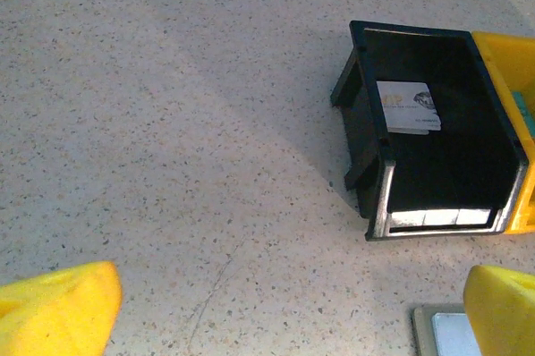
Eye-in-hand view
Before approaching the card holder at (445,342), the arm must first move 117mm to the right and 172mm down.
Projected onto the approach axis, the distance from the fingertips to the card holder at (445,342) comes to 104mm.
